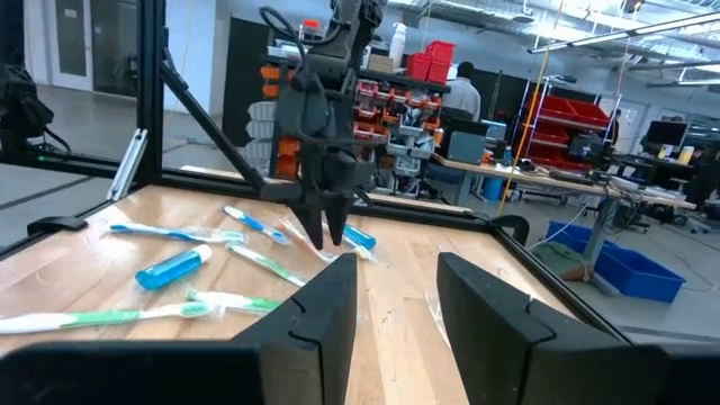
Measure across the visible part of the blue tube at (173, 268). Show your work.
Physical size ≈ 9.3 cm
Edge pixels: (140, 283), (211, 252)
Size in the image = sqrt((211 - 140)^2 + (283 - 252)^2) = 77 px
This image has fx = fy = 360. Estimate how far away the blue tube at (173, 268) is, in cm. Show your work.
Depth = focal length * physical size / size in the image = 360 * 9.3 / 77 = 43.5 cm
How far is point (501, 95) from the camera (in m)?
5.062
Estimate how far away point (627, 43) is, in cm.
467.1
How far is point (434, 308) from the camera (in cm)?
47.0
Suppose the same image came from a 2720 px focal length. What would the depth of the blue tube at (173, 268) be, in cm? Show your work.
Depth = focal length * physical size / size in the image = 2720 * 9.3 / 77 = 328.5 cm
